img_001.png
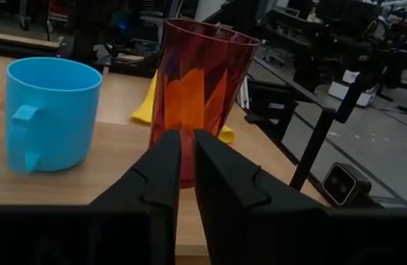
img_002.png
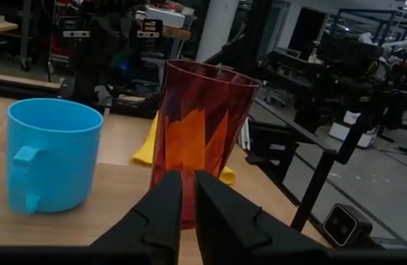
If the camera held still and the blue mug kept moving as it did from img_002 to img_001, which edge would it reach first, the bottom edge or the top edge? the top edge
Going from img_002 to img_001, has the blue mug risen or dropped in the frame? risen
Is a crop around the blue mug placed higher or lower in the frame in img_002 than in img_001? lower
